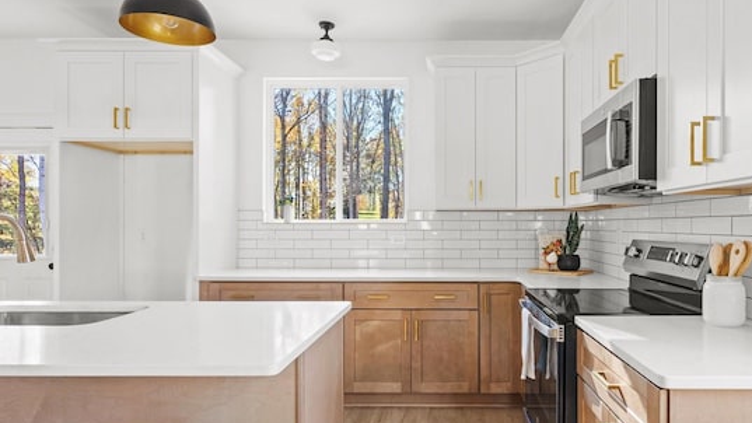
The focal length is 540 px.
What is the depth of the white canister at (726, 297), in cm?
179.7
